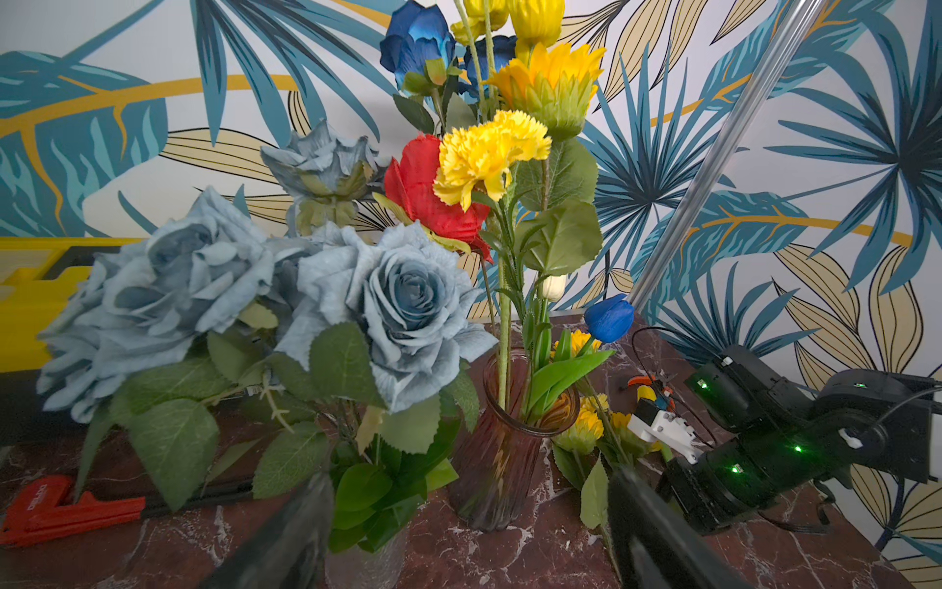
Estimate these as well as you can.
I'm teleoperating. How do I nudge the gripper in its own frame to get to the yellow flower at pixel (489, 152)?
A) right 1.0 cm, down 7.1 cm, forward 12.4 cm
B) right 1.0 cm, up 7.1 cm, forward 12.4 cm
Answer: B
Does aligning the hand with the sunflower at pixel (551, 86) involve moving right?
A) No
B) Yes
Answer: B
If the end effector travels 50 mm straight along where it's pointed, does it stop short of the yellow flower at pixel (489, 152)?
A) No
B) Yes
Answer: B
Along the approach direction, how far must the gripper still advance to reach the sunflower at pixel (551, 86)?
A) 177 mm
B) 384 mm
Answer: A
